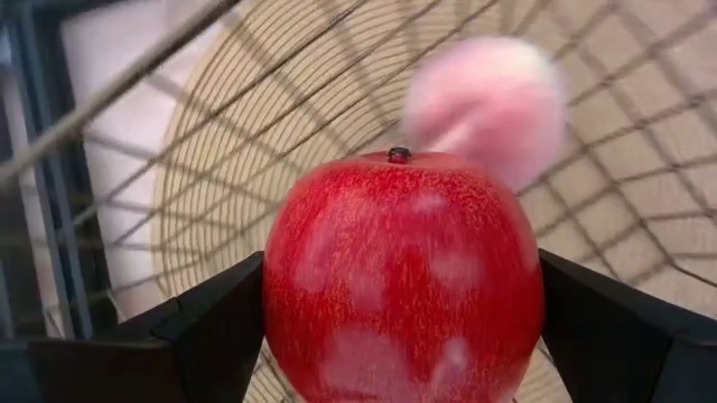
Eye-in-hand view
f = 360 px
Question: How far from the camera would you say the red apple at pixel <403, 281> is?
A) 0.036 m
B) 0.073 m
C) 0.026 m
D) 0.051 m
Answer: B

